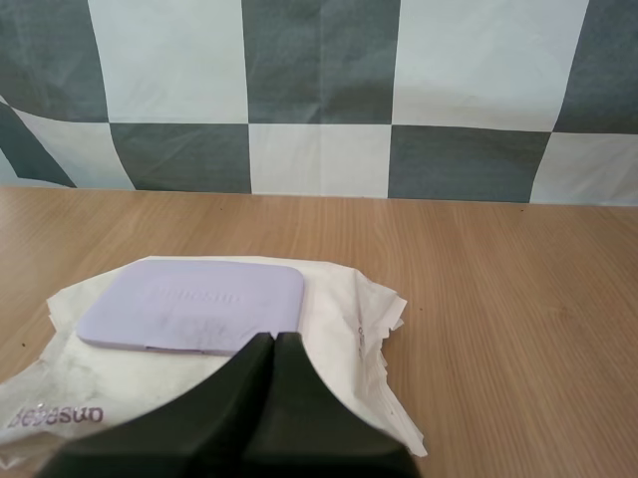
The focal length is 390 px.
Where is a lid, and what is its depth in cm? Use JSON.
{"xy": [195, 306], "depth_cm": 19.7}
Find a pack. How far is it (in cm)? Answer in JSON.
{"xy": [339, 329], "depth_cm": 19.5}
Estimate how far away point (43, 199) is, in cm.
44.2
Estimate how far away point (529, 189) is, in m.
0.415
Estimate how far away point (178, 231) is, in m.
0.387
